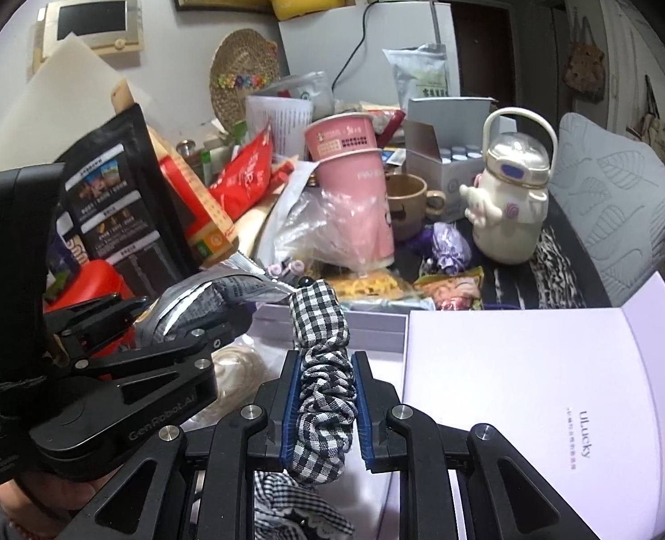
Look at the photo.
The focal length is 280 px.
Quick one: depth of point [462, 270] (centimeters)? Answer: 30.1cm
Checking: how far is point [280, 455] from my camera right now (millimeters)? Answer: 59mm
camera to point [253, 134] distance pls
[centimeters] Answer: 40.5cm
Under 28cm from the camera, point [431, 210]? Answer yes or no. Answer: No
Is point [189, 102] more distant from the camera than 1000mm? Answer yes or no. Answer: No
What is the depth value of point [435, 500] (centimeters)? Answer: 4.0cm
